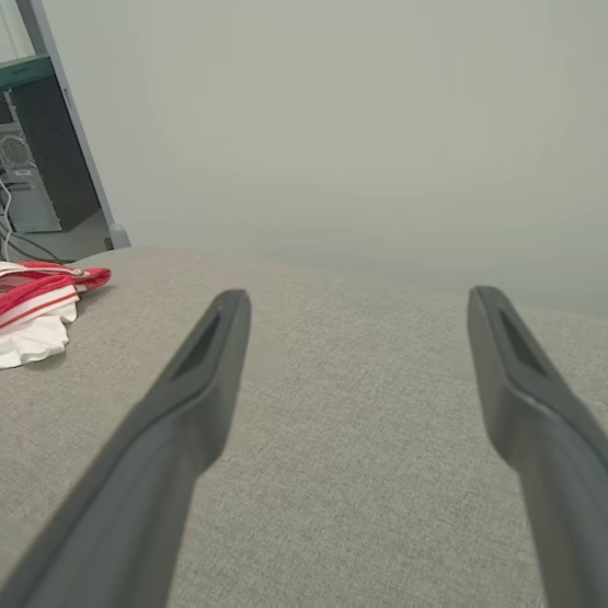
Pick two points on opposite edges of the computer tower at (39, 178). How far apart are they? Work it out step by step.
Real span: about 44.7 cm
Edge pixels: (9, 89), (57, 230)
Apparent span = sqrt((57 - 9)^2 + (230 - 89)^2) = 149 px
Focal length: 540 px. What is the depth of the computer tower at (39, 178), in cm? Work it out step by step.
Depth = focal length * real span / apparent span = 540 * 44.7 / 149 = 162.0 cm
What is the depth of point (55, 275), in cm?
49.7
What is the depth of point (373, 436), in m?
0.323
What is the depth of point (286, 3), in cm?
70.1
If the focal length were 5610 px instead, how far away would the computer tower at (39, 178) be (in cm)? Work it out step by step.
Depth = focal length * real span / apparent span = 5610 * 44.7 / 149 = 1683.0 cm
